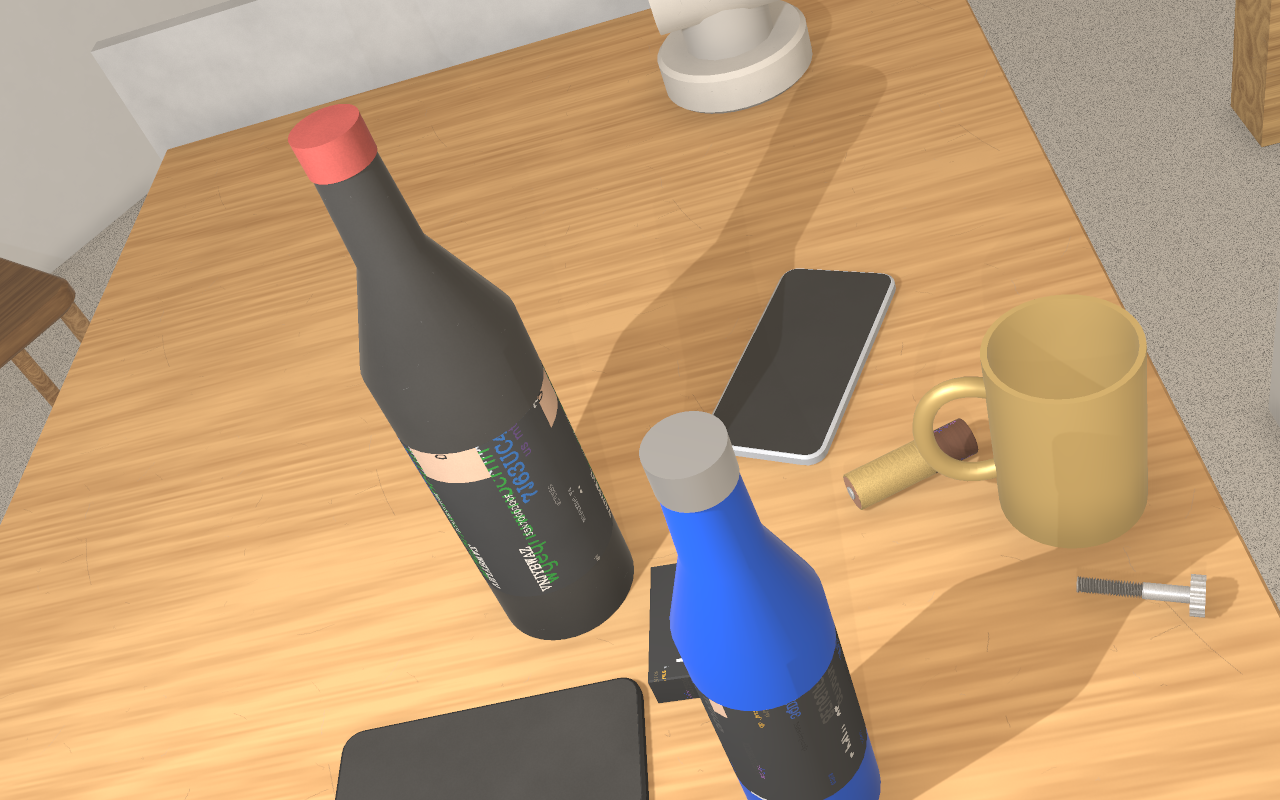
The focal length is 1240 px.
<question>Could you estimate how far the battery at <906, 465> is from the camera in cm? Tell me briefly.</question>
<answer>Close to 64.9 centimeters.</answer>
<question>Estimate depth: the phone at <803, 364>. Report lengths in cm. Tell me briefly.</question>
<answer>Roughly 74.0 centimeters from the viewpoint.</answer>
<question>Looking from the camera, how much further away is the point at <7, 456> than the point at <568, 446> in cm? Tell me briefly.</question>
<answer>by 169.3 centimeters</answer>
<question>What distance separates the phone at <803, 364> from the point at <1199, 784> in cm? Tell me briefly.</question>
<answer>About 32.1 centimeters, straight-line.</answer>
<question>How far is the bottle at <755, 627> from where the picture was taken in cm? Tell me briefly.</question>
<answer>Maybe 43.6 centimeters.</answer>
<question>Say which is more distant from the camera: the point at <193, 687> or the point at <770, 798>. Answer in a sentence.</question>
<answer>That's the point at <193, 687>.</answer>
